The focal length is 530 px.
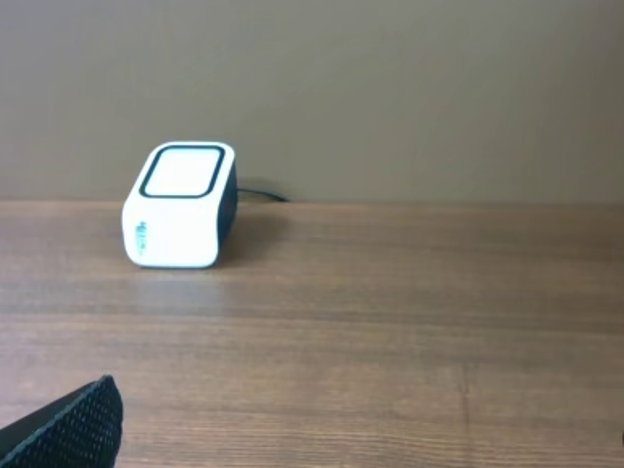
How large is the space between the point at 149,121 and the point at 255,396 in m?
0.387

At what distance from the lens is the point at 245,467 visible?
1.013 feet

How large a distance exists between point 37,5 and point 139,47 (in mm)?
109

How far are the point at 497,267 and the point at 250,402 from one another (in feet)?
0.881

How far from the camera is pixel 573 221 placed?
0.567 m

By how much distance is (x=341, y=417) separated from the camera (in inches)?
13.25

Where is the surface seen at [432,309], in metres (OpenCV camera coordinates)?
(0.103, 0.063, 0.435)

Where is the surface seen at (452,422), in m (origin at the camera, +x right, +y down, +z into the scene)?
(0.089, 0.119, 0.325)

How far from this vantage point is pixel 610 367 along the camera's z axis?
358 mm

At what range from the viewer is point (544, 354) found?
0.375 metres

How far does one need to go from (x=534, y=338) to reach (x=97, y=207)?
0.515 m

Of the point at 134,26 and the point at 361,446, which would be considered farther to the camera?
the point at 134,26

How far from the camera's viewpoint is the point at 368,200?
2.102 ft

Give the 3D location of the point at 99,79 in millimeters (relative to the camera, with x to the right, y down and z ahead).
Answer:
(-236, -173, 609)

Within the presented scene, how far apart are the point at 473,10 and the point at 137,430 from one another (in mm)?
488

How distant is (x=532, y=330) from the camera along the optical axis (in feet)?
1.314

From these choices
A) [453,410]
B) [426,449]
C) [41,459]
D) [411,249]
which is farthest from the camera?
[411,249]

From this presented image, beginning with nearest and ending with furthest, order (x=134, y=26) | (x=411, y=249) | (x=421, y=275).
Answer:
1. (x=421, y=275)
2. (x=411, y=249)
3. (x=134, y=26)

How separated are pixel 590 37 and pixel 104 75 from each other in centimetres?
53.7

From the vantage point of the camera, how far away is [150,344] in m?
0.415

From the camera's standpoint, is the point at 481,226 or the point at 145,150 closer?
the point at 481,226

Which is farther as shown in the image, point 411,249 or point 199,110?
point 199,110

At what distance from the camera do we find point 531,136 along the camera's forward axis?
0.580 m
